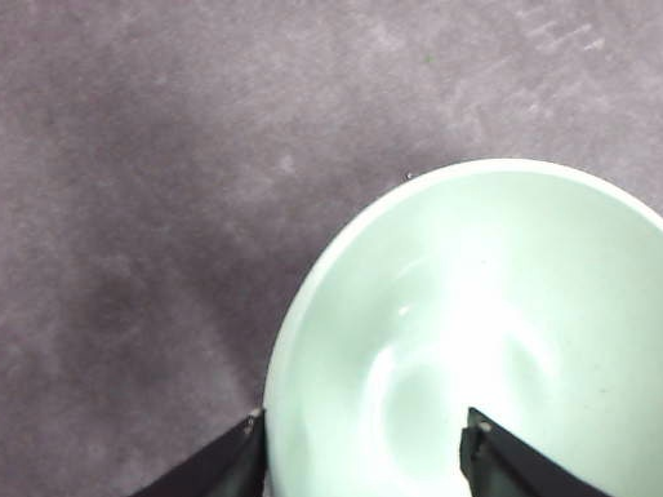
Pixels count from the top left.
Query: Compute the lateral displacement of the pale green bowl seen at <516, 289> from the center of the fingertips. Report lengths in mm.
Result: right 53
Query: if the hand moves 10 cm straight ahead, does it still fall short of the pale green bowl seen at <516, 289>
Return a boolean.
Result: false
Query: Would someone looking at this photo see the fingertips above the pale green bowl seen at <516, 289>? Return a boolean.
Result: false
